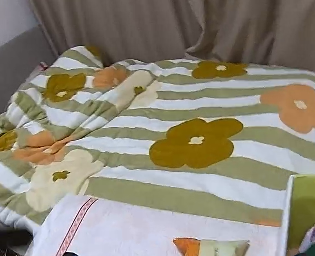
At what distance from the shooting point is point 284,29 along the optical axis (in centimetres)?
104.9

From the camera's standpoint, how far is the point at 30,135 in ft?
3.005

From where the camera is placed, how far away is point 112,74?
120.7cm

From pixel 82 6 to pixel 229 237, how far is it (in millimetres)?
1515

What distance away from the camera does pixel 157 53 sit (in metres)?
1.484

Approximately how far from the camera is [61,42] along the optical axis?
1556 millimetres

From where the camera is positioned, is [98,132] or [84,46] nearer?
[98,132]

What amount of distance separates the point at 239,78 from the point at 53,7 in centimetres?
123.4

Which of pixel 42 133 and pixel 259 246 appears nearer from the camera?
pixel 259 246

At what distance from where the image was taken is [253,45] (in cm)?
120.7

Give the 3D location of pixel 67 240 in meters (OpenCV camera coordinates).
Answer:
(-0.162, 0.185, 0.382)

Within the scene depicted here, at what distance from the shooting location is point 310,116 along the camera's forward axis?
0.740m

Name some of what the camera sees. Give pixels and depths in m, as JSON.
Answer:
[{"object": "lime-green box", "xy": [305, 200], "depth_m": 0.248}, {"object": "white towel", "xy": [117, 245], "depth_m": 0.356}]

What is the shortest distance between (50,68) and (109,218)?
3.744 feet

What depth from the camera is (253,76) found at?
3.428 feet

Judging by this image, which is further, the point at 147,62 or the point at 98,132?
the point at 147,62

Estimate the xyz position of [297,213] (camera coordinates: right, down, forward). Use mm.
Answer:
(170, 98, 256)

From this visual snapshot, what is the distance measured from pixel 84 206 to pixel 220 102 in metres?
0.656
